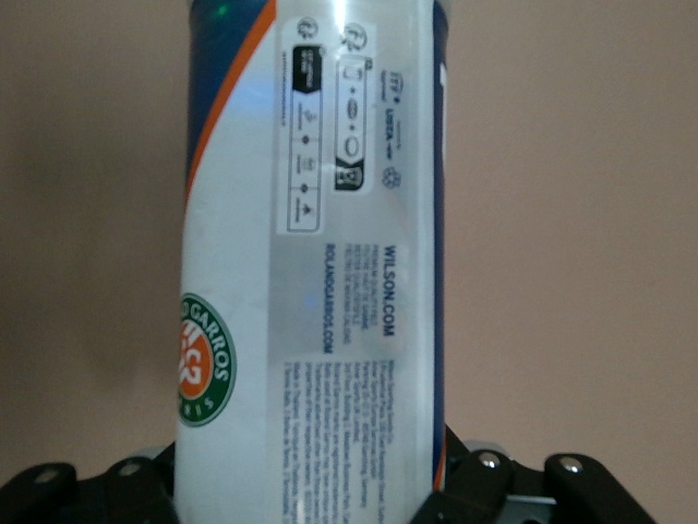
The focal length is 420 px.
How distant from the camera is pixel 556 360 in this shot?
0.646ft

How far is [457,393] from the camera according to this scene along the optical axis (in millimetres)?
188

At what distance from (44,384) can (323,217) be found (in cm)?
14.1

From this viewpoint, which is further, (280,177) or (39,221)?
(39,221)

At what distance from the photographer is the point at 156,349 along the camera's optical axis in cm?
16.8

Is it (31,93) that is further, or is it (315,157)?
(31,93)

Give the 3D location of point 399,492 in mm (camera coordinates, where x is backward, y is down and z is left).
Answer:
(-90, 49, -10)

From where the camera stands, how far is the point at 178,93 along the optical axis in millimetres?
183

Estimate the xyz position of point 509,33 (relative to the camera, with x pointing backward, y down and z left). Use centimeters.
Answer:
(-21.1, -11.6, -8.0)

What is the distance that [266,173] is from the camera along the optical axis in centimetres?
8.8

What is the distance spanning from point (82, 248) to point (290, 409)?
0.430 ft

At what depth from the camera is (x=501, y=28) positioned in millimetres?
211

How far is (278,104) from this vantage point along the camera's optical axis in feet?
0.29

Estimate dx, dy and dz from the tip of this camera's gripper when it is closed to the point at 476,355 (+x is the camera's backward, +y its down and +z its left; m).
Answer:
(-0.028, -0.018, -0.067)

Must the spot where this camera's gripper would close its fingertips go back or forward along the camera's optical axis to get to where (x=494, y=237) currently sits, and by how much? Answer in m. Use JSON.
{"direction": "forward", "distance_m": 0.036}

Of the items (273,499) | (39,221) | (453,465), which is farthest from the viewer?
(39,221)

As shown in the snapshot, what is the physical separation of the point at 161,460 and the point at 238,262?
0.06 metres

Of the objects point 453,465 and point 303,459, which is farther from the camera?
point 453,465

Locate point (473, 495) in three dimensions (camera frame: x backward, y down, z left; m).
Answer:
(-0.094, 0.052, -0.027)

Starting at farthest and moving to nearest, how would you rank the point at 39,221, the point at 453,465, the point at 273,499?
the point at 39,221
the point at 453,465
the point at 273,499

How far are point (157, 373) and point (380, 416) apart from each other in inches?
4.46

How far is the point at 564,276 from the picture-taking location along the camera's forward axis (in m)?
0.20

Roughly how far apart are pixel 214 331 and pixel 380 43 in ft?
0.23

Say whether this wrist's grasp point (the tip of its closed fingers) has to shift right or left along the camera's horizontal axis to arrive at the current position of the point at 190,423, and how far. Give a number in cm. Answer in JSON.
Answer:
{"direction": "left", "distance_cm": 2.4}

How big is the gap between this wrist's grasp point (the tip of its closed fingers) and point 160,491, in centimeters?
7.6

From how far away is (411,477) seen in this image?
91 millimetres

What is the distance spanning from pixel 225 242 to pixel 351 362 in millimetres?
37
